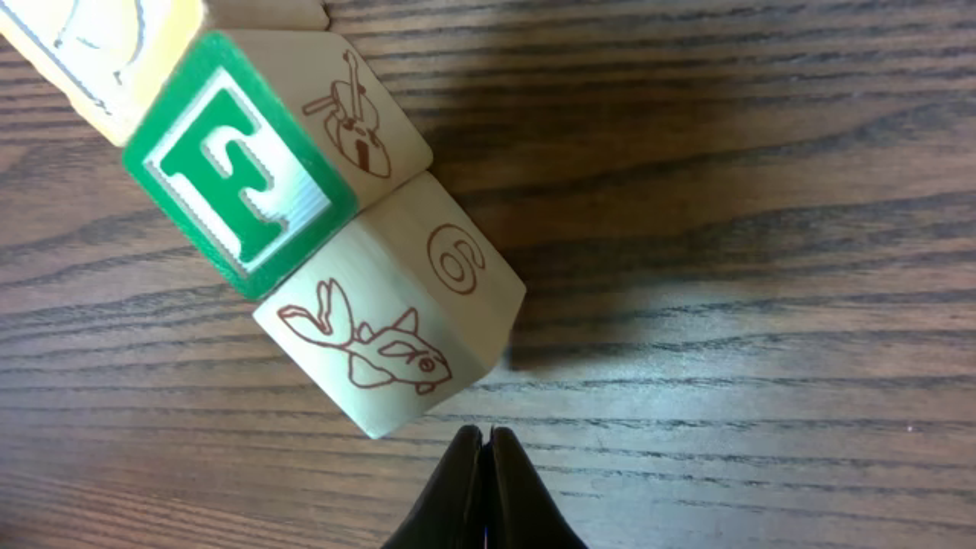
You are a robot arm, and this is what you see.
Find the true width of the pale block at pixel column 391, row 313. (in inches) That'd be about 1.4 in.
Looking at this photo, what's the depth of the pale block at pixel column 391, row 313, in inches? I'd say 2.6 in.
